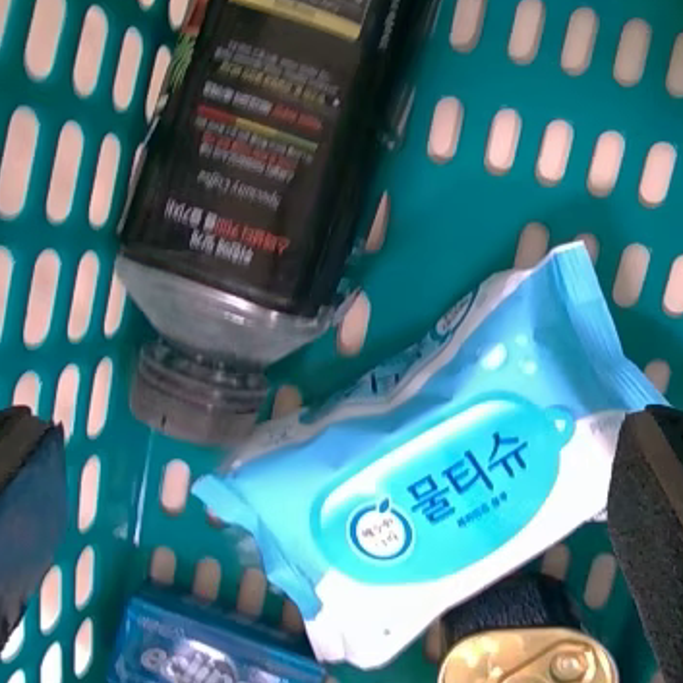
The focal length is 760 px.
Which half of a mirrored copy of this photo contains the part of the basket @ (658, 84), left or right?
=> left
If a grasp were aimed at the exact centre of this view, on which side of the gripper would the basket @ (658, 84) be, left or right?
=> right
